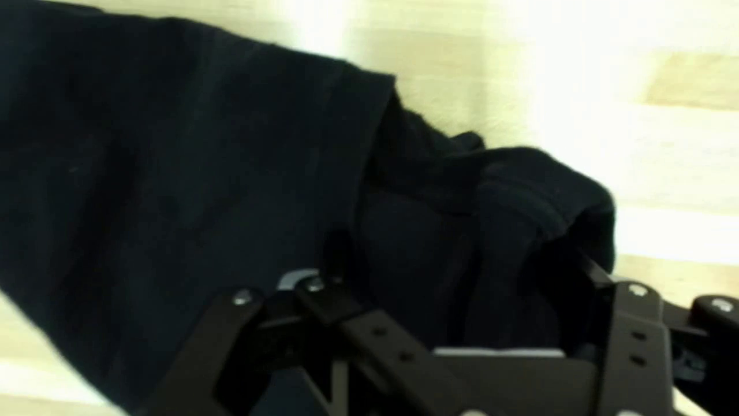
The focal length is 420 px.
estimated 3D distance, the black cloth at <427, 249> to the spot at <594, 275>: 5 cm.
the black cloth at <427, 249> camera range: 15 cm.
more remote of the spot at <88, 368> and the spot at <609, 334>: The spot at <88, 368>.
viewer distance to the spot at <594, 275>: 13 cm.
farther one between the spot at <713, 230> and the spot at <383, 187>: The spot at <713, 230>.
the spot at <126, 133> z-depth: 18 cm.
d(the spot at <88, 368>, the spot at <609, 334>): 19 cm.
